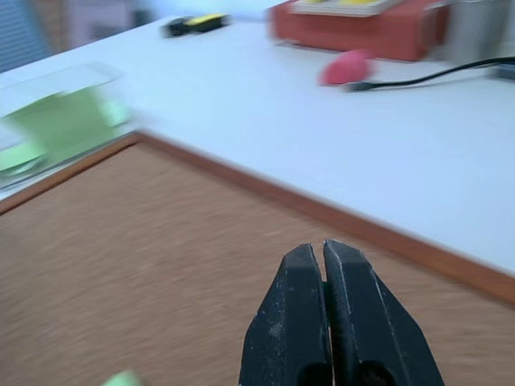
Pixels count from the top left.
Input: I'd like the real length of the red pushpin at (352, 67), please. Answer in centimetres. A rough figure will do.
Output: 5 centimetres.
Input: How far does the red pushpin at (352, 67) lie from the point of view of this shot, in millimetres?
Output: 380 millimetres.
